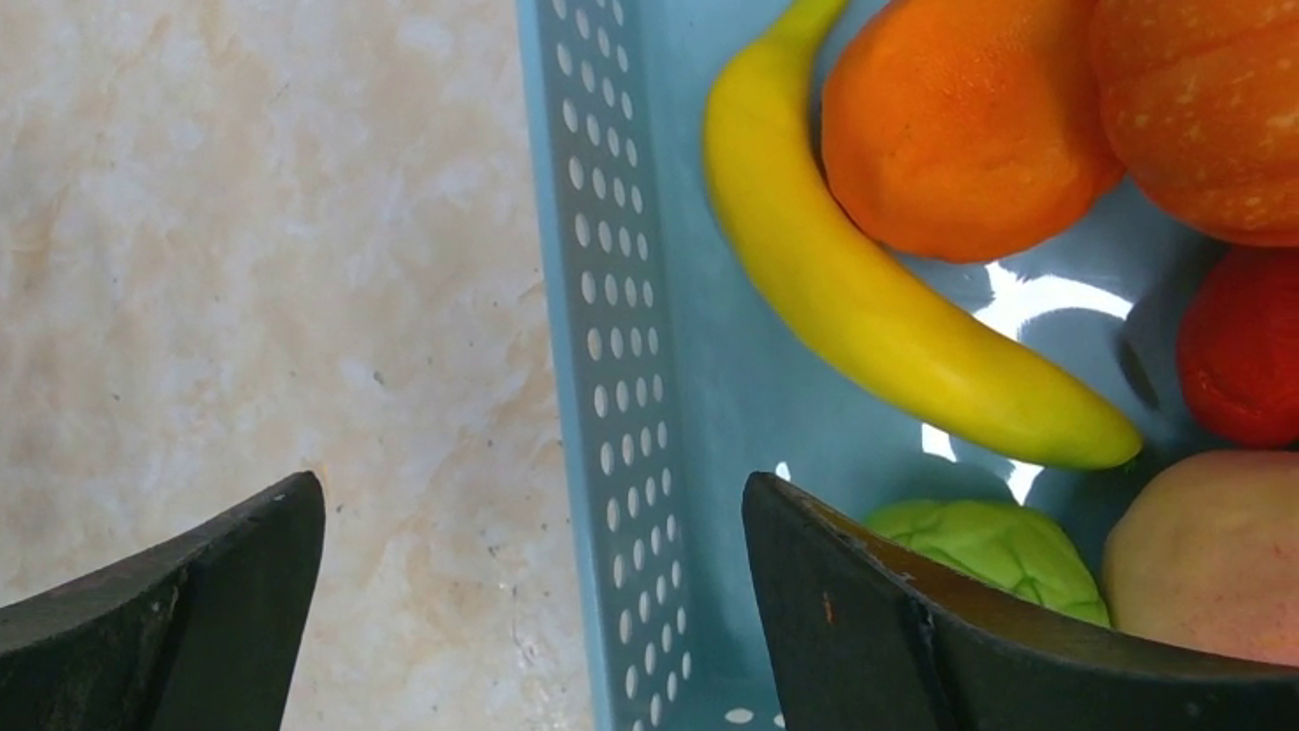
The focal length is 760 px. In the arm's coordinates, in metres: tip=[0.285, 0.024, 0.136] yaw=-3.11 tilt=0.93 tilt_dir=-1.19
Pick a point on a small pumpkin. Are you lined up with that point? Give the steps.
Small pumpkin: at (1197, 11)
Spot straight below the gripper: (632, 454)
Offset right in the picture ≈ 0.112 m
Offset up in the picture ≈ 0.084 m
Picture right, in the arm's axes = (cos(yaw), sin(yaw)) = (cos(-3.11), sin(-3.11)) = (-1.000, -0.032)
Picture up, in the arm's axes = (-sin(yaw), cos(yaw)) = (0.032, -1.000)
Move = offset right · picture right + offset up · picture up = 0.112 · (-1.000, -0.032) + 0.084 · (0.032, -1.000) = (-0.109, -0.088) m
Target = tip + move = (0.285, 0.024) + (-0.109, -0.088) = (0.176, -0.064) m
Distance to move = √((-0.109)² + (-0.088)²) = 0.140 m
Lined up (within 0.02 m)? 0.140 ≥ 0.02, so no
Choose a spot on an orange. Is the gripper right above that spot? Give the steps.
Orange: at (970, 161)
Spot straight below the gripper: (632, 454)
Offset right in the picture ≈ 0.081 m
Offset up in the picture ≈ 0.071 m
Picture right, in the arm's axes = (cos(yaw), sin(yaw)) = (cos(-3.11), sin(-3.11)) = (-1.000, -0.032)
Picture up, in the arm's axes = (-sin(yaw), cos(yaw)) = (0.032, -1.000)
Move = offset right · picture right + offset up · picture up = 0.081 · (-1.000, -0.032) + 0.071 · (0.032, -1.000) = (-0.079, -0.074) m
Target = tip + move = (0.285, 0.024) + (-0.079, -0.074) = (0.206, -0.050) m
Distance to move = √((-0.079)² + (-0.074)²) = 0.108 m
Lined up (within 0.02 m)? 0.108 ≥ 0.02, so no
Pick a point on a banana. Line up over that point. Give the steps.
Banana: at (886, 332)
Spot straight below the gripper: (632, 454)
Offset right in the picture ≈ 0.063 m
Offset up in the picture ≈ 0.033 m
Picture right, in the arm's axes = (cos(yaw), sin(yaw)) = (cos(-3.11), sin(-3.11)) = (-1.000, -0.032)
Picture up, in the arm's axes = (-sin(yaw), cos(yaw)) = (0.032, -1.000)
Move = offset right · picture right + offset up · picture up = 0.063 · (-1.000, -0.032) + 0.033 · (0.032, -1.000) = (-0.062, -0.035) m
Target = tip + move = (0.285, 0.024) + (-0.062, -0.035) = (0.223, -0.011) m
Distance to move = √((-0.062)² + (-0.035)²) = 0.071 m
Already lined up (within 0.02 m)? 0.071 ≥ 0.02, so no
